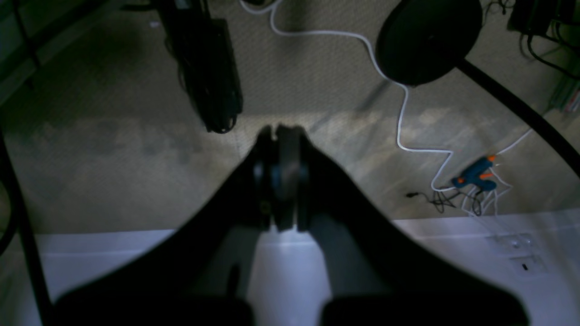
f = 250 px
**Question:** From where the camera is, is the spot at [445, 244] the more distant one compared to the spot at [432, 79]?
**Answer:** yes

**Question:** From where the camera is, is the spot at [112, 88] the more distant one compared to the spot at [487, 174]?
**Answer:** no

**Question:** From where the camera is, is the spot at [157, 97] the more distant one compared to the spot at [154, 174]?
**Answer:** no

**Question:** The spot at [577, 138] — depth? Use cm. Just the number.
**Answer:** 84.4

